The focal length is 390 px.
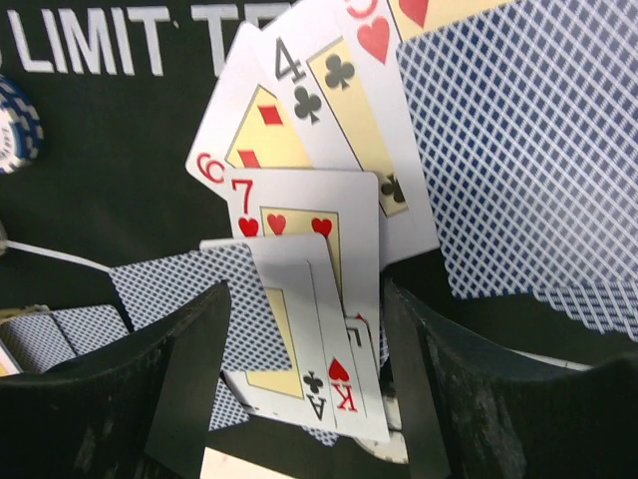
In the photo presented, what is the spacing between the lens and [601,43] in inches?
3.97

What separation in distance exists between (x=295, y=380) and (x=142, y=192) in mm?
112

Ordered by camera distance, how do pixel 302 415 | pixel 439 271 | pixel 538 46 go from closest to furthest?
pixel 538 46 < pixel 439 271 < pixel 302 415

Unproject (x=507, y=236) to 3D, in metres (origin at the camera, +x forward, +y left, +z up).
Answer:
(0.129, -0.062, 0.002)

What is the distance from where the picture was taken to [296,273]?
16.3 cm

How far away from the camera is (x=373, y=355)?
0.541ft

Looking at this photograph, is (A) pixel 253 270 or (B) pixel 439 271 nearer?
(B) pixel 439 271

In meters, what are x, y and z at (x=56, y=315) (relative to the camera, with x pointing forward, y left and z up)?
(0.219, 0.150, -0.042)

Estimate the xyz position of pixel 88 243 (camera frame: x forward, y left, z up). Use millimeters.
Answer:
(199, 120, -1)

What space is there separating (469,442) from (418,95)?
0.314ft

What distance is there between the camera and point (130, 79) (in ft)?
0.494

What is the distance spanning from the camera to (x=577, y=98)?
0.352 feet

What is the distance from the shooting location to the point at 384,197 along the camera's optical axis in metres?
0.137

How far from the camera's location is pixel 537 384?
0.045m

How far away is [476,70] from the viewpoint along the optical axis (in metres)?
0.113

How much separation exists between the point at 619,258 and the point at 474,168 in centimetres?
5.3

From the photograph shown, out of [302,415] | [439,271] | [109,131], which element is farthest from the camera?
[302,415]

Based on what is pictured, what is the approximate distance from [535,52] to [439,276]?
76 millimetres

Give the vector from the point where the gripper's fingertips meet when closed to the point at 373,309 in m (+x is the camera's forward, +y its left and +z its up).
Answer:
(0.009, -0.027, -0.008)

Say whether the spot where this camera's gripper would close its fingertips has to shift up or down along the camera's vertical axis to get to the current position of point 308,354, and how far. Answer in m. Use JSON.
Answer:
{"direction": "down", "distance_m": 0.032}

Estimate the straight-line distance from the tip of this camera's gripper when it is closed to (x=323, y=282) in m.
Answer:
0.014

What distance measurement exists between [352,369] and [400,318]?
0.194 ft

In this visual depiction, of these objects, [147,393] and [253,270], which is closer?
[147,393]

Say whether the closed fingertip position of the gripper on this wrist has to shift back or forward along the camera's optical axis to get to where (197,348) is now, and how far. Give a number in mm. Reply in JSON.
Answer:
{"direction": "back", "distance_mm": 36}

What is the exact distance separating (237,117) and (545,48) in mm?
99

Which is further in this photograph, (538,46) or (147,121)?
(147,121)

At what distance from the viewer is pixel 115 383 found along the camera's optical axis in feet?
0.223
